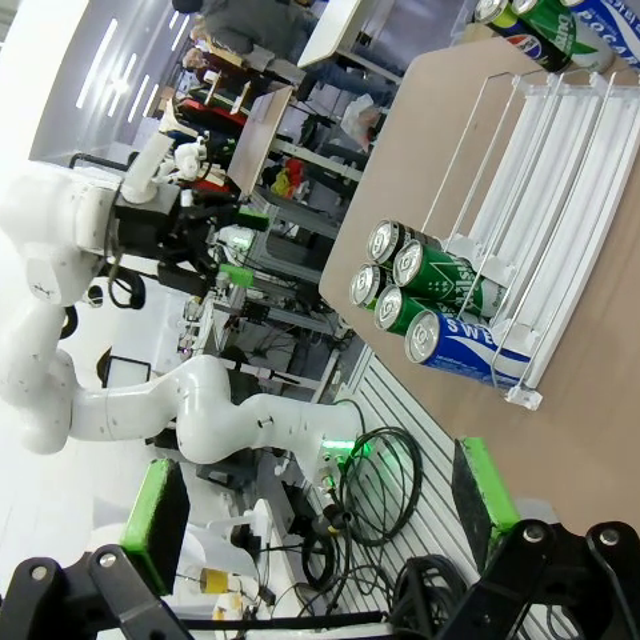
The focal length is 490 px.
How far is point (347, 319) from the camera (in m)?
0.936
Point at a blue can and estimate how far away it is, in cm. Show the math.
Position in the image: (443, 343)
Edges: (459, 374), (474, 324)
Apparent span = √((474 - 459)² + (374 - 324)²) = 52 px
Physical span ≈ 5.0 cm
Depth = focal length × physical span / apparent span = 490 × 5.0 / 52 = 47.1 cm
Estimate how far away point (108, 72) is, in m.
4.105
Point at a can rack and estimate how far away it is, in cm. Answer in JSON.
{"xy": [535, 239], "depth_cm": 52.8}
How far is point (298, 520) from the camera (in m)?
1.123
